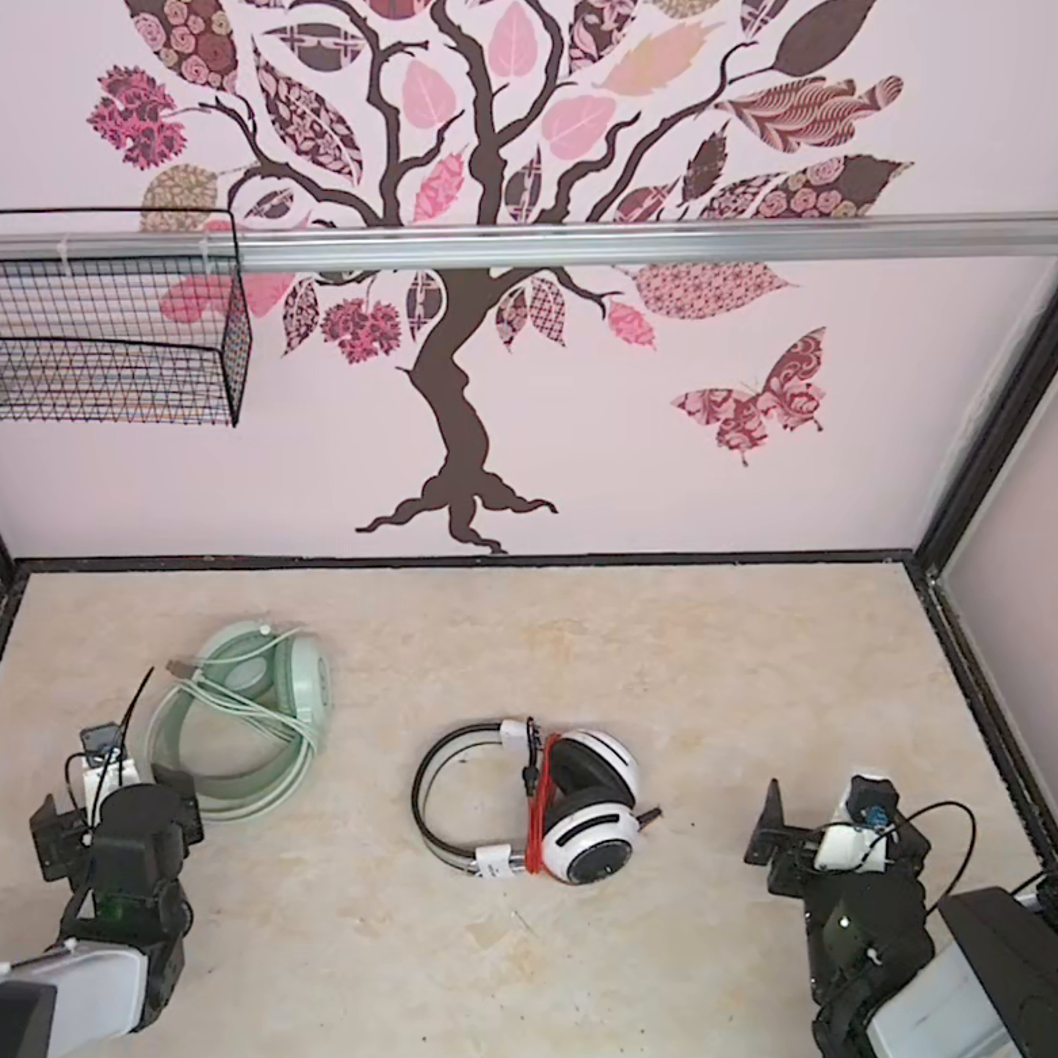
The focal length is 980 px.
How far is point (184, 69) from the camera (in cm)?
83.6
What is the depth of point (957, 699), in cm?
111.1
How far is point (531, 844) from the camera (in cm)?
91.7
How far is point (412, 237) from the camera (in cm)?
95.0
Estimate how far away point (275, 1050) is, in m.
0.872
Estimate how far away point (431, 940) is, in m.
0.926
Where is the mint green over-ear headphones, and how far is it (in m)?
(243, 726), 1.064 m
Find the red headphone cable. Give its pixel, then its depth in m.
(542, 771), 0.952 m
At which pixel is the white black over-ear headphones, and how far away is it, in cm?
(588, 814), 89.9 cm
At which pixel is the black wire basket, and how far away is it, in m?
(134, 316), 0.959 m
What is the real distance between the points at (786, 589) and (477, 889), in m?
0.554
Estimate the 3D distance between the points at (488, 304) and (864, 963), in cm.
71.2
